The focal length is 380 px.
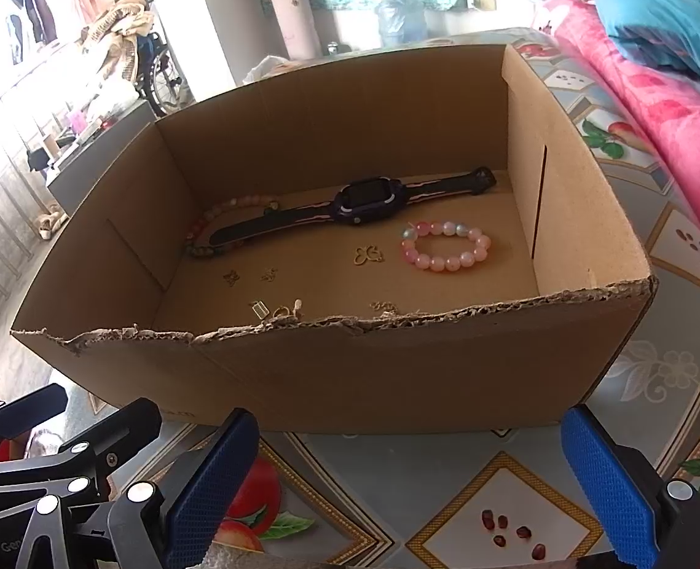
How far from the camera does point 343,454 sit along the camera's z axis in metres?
0.174

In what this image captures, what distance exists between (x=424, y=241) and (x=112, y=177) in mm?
291

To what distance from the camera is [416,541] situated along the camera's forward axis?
5.44 inches

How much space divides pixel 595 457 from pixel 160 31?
6.936ft

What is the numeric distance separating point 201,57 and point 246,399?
1.866 meters

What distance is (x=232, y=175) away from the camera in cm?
38.7

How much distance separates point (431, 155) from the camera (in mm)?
340

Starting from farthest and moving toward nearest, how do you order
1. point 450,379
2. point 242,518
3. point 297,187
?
point 297,187 > point 242,518 > point 450,379

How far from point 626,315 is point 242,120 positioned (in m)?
0.364

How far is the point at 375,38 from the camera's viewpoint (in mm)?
1706

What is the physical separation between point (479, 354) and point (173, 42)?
199.5 centimetres

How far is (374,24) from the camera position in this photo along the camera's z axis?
1.636 m

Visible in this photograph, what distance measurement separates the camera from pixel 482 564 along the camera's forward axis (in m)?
0.123

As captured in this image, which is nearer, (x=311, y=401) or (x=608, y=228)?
(x=608, y=228)

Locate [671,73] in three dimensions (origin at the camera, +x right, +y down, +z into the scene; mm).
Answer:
(396, -290, 293)

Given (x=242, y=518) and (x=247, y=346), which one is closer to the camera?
(x=247, y=346)

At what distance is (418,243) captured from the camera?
0.309m

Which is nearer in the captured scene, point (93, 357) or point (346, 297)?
point (93, 357)

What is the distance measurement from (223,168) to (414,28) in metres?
1.687

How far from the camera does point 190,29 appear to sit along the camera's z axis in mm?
1348

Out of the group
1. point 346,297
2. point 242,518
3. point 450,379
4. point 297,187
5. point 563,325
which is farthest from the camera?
point 297,187

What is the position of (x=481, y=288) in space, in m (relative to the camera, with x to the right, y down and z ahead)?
(0.096, 0.002, 0.263)

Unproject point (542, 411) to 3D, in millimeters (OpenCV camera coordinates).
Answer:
(80, 54, 137)
